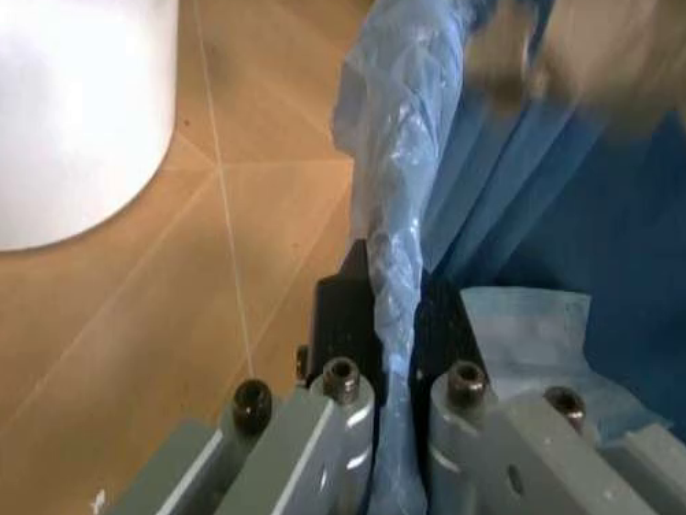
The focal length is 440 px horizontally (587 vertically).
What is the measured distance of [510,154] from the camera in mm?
186

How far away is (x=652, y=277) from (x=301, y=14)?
2.117 ft

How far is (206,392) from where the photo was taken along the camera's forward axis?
1.472 feet

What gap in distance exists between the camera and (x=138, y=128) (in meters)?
0.464

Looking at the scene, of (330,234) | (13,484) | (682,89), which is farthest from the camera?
(330,234)

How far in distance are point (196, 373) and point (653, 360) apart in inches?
15.34

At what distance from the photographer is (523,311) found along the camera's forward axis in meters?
0.233

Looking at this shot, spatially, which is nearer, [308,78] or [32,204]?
[32,204]

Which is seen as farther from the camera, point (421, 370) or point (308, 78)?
point (308, 78)

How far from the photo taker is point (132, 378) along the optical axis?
0.431 m

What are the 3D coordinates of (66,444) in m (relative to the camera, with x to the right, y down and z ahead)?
(-0.249, 0.126, 0.392)

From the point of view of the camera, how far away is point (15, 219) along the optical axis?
1.376 ft

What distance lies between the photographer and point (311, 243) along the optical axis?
1.834ft

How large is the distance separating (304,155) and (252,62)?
142 millimetres

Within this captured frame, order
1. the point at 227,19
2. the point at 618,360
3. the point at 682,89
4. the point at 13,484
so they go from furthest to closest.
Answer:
the point at 227,19 > the point at 13,484 > the point at 618,360 > the point at 682,89

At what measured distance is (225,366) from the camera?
0.465 m

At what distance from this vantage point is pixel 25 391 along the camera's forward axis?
0.399 m

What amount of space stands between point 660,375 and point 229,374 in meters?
0.374

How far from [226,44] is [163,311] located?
332mm

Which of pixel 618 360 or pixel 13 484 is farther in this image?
pixel 13 484

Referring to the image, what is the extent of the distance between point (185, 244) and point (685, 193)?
458mm

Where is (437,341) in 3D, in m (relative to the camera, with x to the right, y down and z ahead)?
(0.023, 0.015, 0.106)

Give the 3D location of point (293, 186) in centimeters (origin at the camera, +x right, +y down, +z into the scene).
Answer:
(-6.5, -6.9, 58.4)
